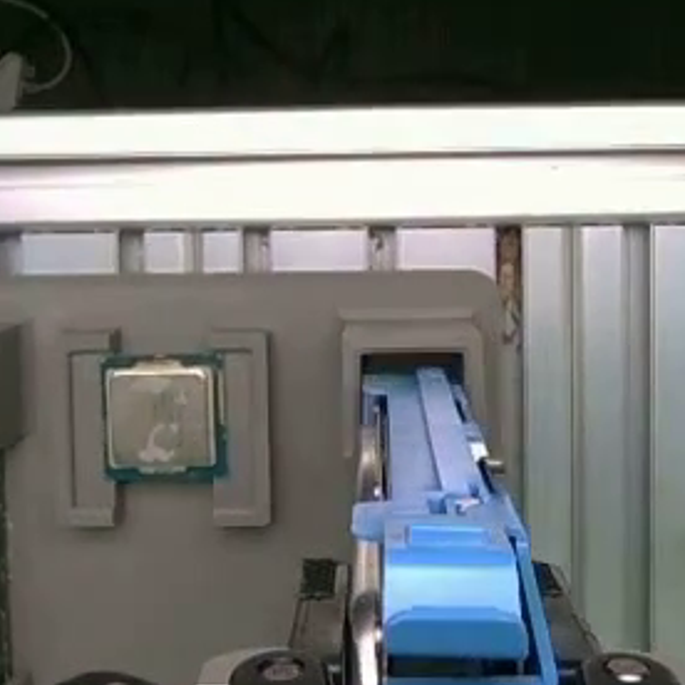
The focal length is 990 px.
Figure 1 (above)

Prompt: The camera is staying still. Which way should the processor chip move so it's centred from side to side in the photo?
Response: right

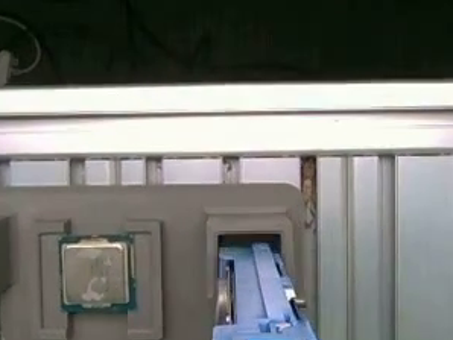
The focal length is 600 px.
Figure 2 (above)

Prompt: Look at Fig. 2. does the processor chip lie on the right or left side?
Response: left

